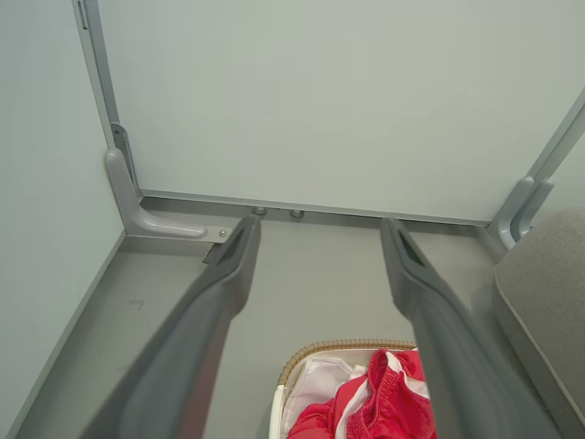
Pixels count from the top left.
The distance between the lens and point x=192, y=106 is 58.4 centimeters.
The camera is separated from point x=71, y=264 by 44.6 centimeters.
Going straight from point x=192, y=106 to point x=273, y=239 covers 35.9 centimeters.
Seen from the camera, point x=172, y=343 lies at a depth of 6.4 centimeters.
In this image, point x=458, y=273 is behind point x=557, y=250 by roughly 28.8 centimeters.
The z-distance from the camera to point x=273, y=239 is 76.4 centimeters.
